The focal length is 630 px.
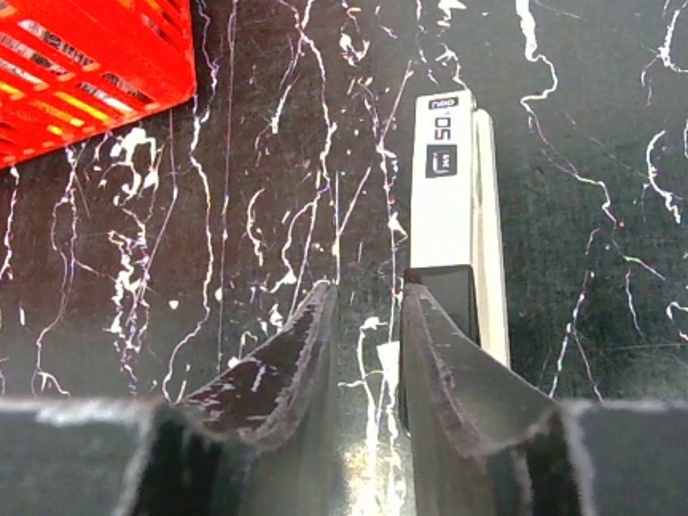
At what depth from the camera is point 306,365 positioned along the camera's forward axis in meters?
0.11

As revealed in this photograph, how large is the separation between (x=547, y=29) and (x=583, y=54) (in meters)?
0.02

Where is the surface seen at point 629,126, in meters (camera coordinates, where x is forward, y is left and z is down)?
(0.259, -0.123, -0.057)

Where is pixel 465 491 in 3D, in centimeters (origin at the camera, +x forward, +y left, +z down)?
(7.7, -1.5, 2.9)

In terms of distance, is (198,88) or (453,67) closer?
(453,67)

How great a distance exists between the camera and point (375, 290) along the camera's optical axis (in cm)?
28.8

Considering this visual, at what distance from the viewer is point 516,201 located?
271mm

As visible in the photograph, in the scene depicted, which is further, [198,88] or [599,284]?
[198,88]

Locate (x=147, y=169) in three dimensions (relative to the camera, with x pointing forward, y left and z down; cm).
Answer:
(35.3, 11.0, -5.0)

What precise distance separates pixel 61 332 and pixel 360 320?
0.17 metres

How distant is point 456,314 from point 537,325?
0.06 metres

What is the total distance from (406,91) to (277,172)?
0.254ft

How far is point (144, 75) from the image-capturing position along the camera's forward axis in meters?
0.30

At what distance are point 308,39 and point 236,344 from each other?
6.48 inches

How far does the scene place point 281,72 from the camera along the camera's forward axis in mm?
334

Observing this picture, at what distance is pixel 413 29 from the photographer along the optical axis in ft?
1.01

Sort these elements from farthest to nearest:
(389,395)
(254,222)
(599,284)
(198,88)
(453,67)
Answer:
1. (198,88)
2. (254,222)
3. (453,67)
4. (389,395)
5. (599,284)

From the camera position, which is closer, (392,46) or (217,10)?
(392,46)

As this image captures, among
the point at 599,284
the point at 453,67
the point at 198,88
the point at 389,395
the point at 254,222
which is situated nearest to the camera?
the point at 599,284

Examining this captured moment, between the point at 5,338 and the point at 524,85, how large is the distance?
0.31 metres

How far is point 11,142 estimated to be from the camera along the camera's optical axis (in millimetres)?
351

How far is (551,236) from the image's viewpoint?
0.26 meters

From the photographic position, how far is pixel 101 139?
1.219 feet
